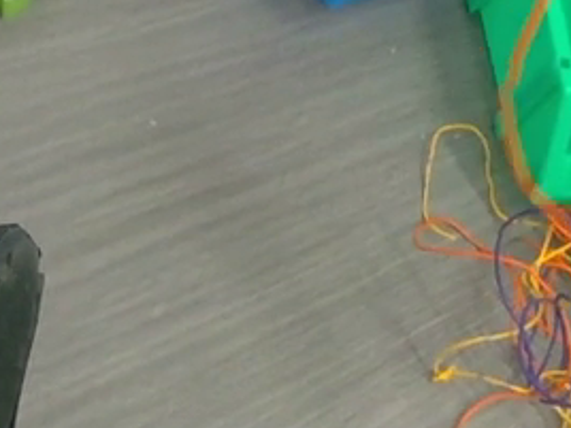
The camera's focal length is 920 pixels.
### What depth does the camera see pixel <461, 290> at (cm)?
Estimated at 49.2 centimeters.

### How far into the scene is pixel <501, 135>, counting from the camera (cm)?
The camera is 53.9 centimeters from pixel <501, 135>.

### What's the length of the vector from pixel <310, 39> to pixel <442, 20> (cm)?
Around 9.3 centimeters.

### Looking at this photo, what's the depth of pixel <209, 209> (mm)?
Approximately 469 millimeters.

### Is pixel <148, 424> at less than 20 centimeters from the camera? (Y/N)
N

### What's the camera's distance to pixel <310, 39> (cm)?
That's 53.0 centimeters.

